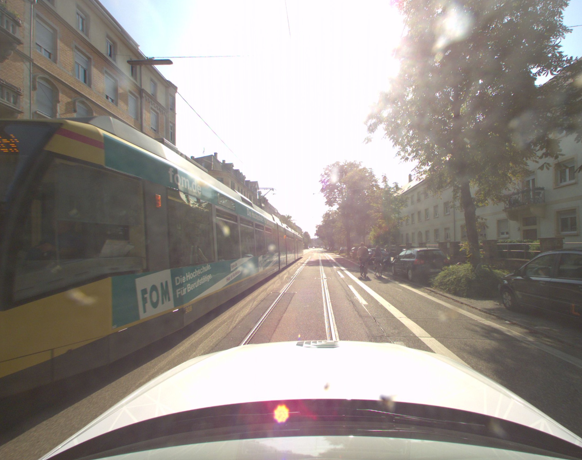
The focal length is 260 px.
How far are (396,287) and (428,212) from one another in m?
29.1

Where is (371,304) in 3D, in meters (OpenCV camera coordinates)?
(2.16, 1.97, 6.63)

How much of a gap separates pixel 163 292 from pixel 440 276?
360 inches

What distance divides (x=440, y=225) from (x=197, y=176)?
31.9m

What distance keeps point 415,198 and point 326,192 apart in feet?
46.0

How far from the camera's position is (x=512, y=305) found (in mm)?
5594

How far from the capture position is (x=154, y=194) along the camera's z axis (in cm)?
397

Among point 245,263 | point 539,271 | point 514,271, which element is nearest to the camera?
point 539,271

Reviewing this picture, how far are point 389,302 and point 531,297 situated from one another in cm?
308

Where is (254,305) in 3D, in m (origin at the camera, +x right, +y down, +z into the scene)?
(-0.97, 2.02, 6.96)

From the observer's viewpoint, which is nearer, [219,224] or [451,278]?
[219,224]

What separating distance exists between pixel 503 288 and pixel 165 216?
7.80 m

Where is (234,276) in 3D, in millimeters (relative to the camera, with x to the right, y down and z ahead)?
(-1481, 1232, 6966)

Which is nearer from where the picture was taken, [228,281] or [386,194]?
[228,281]

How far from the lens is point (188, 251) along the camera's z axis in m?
4.69

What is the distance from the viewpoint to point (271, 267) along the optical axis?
483 inches

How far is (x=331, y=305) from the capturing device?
6.65 meters

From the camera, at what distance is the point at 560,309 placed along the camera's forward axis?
14.1 ft

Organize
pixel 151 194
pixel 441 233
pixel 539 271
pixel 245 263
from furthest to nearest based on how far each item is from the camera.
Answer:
pixel 441 233
pixel 245 263
pixel 539 271
pixel 151 194

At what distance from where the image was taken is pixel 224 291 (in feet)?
20.2

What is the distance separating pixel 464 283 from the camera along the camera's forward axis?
7725 millimetres

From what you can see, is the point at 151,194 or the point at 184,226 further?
the point at 184,226

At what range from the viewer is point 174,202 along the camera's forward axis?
4.48 metres
